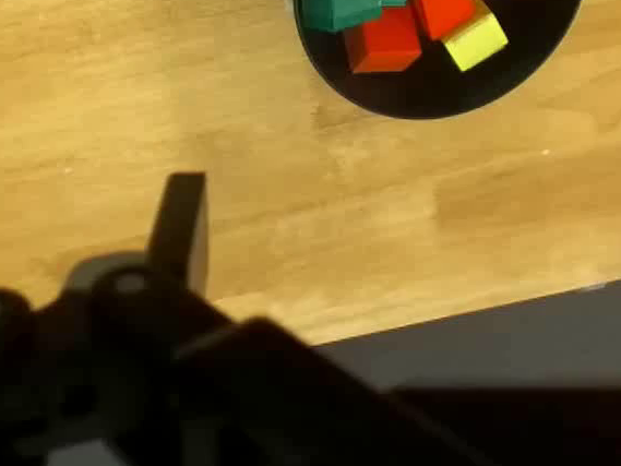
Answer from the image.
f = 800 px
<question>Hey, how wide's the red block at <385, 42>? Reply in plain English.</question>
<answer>From the image, the width of the red block at <385, 42> is estimated at 1.8 in.</answer>
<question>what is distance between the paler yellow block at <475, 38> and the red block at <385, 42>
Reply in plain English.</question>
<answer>The distance separating the paler yellow block at <475, 38> and the red block at <385, 42> is roughly 2.1 in.</answer>
